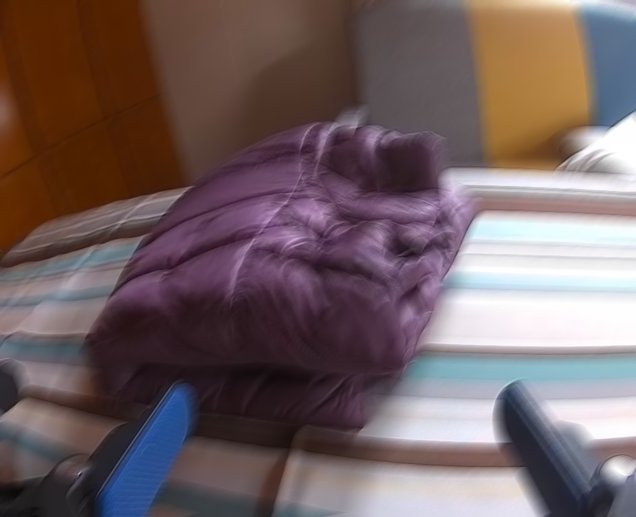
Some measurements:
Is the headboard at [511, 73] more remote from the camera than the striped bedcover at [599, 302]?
Yep.
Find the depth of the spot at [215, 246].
The spot at [215, 246] sits about 8.3 in away.
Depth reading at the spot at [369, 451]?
It's about 7.3 in away.
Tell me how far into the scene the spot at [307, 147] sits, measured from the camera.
Somewhere near 12.0 in.
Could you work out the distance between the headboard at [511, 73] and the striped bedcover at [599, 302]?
Best guess: 41.5 in.
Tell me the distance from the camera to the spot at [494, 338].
9.3 in, roughly.
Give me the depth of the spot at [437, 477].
6.5 in, roughly.
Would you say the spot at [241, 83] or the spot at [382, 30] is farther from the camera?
It would be the spot at [241, 83].
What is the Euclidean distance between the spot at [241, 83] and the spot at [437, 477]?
Somewhere around 67.6 in.
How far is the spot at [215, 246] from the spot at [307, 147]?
approx 5.3 in
